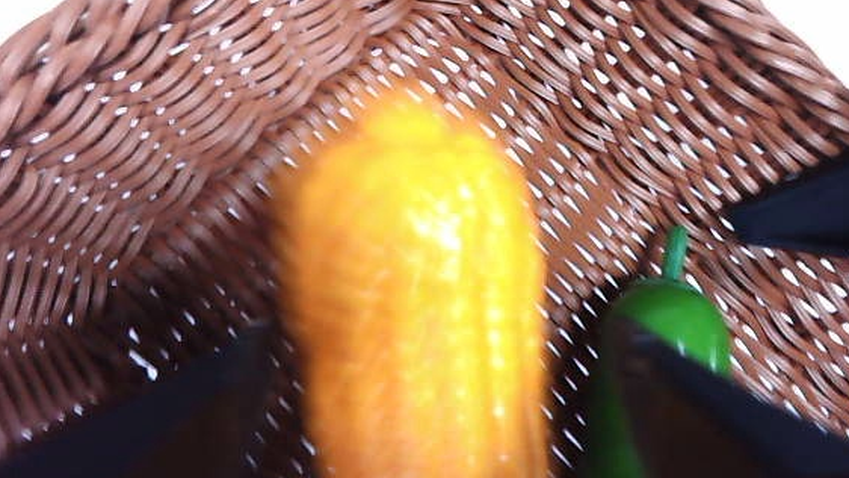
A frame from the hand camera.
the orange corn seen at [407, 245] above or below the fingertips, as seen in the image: above
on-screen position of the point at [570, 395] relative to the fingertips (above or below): below
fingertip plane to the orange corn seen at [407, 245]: 28 millimetres
